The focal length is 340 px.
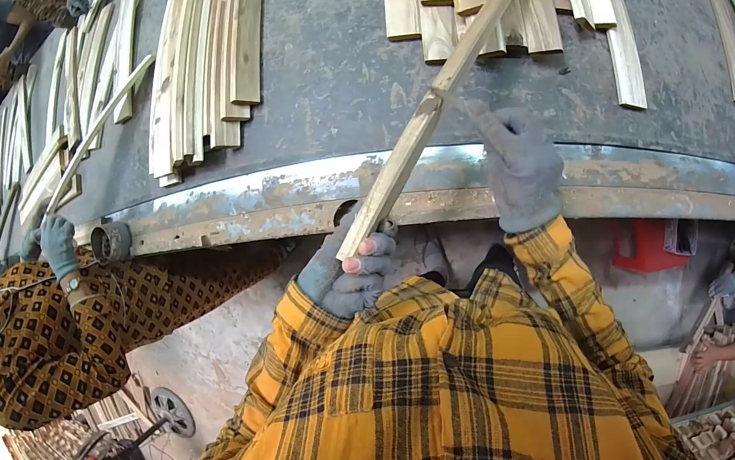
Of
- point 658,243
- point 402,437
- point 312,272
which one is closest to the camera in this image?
point 402,437

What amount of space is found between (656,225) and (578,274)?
905 mm

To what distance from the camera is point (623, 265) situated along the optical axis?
40.71 inches

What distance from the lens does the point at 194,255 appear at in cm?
87.4

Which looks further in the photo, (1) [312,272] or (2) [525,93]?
(2) [525,93]

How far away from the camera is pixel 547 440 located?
0.146m

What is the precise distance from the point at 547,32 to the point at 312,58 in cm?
34.9

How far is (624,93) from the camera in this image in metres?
0.364

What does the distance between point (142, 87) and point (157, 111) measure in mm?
147

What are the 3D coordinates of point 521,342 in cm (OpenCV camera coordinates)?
(10.2, 7.2, 19.8)

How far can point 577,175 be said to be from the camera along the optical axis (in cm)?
41.1

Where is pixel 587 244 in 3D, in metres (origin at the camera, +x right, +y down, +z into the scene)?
(0.898, 0.031, 1.184)

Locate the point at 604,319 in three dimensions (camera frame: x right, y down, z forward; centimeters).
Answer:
(25.2, 8.6, 28.7)

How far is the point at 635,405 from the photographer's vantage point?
18.6 cm

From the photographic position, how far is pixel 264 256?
48.16 inches

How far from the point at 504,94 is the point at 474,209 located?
0.576 feet

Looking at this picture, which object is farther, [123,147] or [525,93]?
[123,147]

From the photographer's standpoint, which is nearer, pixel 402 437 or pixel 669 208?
pixel 402 437

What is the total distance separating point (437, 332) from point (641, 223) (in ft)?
3.428

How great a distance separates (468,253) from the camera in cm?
122.7

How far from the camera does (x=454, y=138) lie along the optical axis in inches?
17.76

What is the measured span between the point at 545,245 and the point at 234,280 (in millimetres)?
918

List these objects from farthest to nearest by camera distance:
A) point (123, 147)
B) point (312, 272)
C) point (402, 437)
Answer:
point (123, 147), point (312, 272), point (402, 437)
